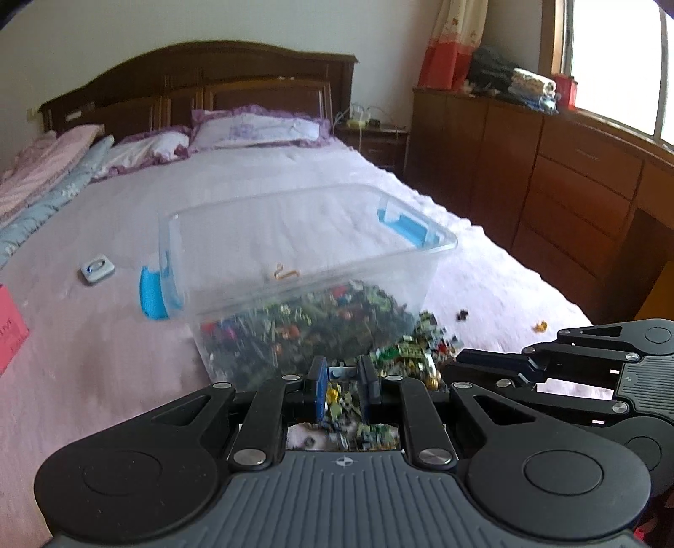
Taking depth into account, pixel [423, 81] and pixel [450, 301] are 2.1 metres apart.
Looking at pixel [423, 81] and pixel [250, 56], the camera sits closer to pixel [250, 56].
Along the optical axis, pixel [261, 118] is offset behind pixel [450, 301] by 1.1 metres.
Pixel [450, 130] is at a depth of 1.7 metres.
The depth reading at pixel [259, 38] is 1.5 metres.
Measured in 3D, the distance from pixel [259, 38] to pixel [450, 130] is 1.3 metres.
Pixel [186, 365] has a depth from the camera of 0.3 metres.
